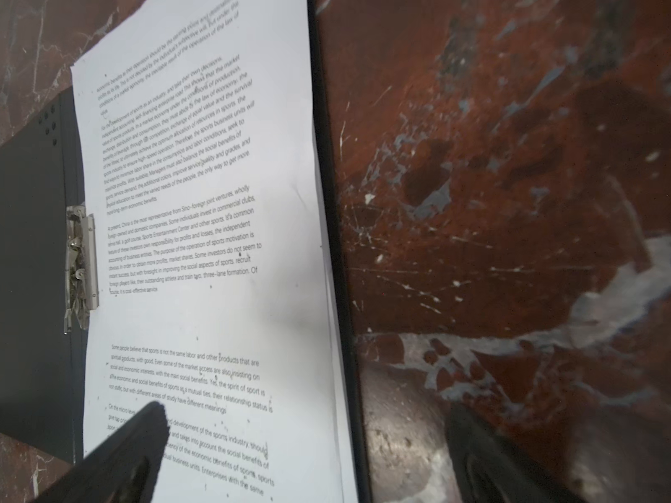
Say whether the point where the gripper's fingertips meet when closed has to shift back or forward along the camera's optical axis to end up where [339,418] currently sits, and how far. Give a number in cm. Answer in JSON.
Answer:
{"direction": "forward", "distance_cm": 3.0}

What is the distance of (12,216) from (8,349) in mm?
139

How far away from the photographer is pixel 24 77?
10.73 inches

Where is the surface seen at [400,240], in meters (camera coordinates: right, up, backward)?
(0.025, 0.004, -0.119)

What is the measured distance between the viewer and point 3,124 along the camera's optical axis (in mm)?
295

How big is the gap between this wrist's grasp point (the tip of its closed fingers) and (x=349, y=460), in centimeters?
4.6

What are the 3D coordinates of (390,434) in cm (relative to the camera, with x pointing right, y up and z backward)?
(2.1, -6.9, -11.7)

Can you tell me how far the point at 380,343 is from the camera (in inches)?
4.76

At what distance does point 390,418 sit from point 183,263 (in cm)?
13.4

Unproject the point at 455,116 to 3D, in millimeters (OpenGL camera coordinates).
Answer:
(44, 48, -113)

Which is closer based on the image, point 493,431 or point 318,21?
point 493,431

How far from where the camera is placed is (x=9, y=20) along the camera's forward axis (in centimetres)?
29.4

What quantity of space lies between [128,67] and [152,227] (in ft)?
0.379

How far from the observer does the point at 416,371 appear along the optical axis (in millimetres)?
116

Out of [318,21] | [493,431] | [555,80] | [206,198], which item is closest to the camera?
[493,431]

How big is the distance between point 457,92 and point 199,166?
134 mm

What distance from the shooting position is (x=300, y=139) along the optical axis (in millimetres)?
134

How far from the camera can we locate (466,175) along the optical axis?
11.1 centimetres

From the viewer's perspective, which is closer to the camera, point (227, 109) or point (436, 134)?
point (436, 134)

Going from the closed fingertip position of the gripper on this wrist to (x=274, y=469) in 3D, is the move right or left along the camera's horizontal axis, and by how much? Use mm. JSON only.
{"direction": "left", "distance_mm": 18}

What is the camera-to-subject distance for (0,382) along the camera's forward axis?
28.0cm

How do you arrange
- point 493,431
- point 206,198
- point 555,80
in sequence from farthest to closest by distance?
point 206,198 > point 555,80 > point 493,431

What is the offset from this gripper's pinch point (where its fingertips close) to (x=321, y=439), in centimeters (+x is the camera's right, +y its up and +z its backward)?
(0.5, -2.7, -3.3)

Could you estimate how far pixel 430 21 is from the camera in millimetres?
118

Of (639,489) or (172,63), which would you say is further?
(172,63)

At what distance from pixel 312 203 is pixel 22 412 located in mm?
380

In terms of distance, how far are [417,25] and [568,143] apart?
0.070 metres
